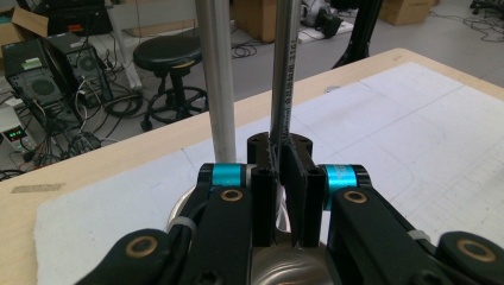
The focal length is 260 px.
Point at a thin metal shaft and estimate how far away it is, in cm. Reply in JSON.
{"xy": [221, 43], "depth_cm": 14.9}
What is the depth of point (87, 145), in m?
1.331
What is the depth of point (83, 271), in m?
0.260
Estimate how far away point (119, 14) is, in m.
1.631
